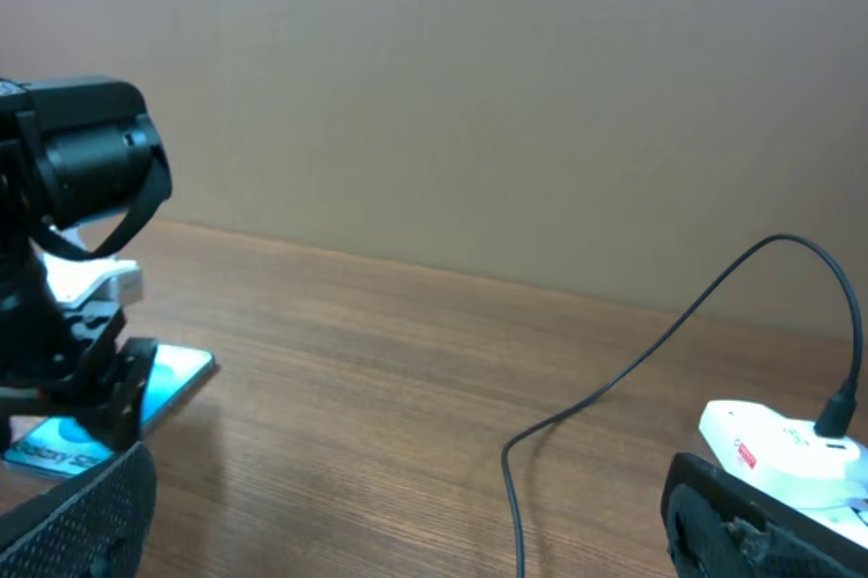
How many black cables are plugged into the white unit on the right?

One black cable is plugged into the white unit.

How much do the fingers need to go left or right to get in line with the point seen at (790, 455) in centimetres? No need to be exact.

22 cm to the right

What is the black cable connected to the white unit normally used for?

Carrying electrical power or data.

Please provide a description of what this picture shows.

The picture shows a brown wood-grain surface with a black robotic device and a flat, light-blue-screened device at the left, a black cable plugged into a white unit at the right, and dark gripper fingers at the lower edges.

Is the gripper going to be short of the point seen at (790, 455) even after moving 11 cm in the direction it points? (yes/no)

yes

